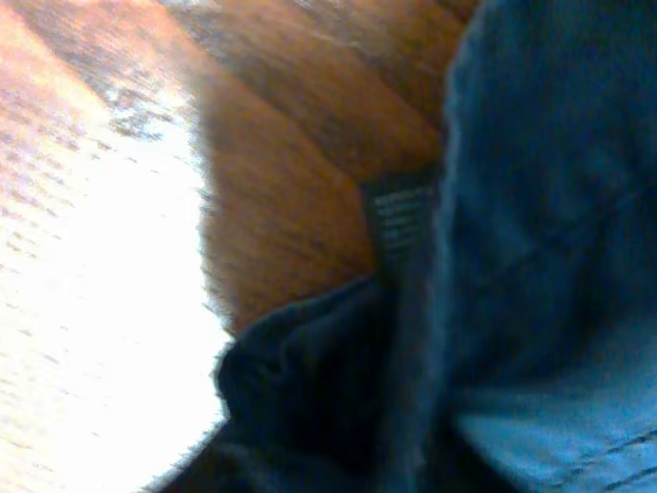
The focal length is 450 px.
For this image, determine the depth of the surface at (119, 89). Answer in centimetres. Round it.
around 7 centimeters
Measure the surface at (119, 89) to the surface at (568, 107), straight line. Answer in centimetres. Round it.
around 8 centimeters
From the surface at (85, 56), how far is the surface at (575, 159) (centimetres)? Round it.
around 9 centimeters
is the surface at (433, 144) further away than 3 centimeters from cam
(yes/no)
yes
Let me know the depth of the surface at (568, 107). Answer in centimetres. Round it.
around 8 centimeters
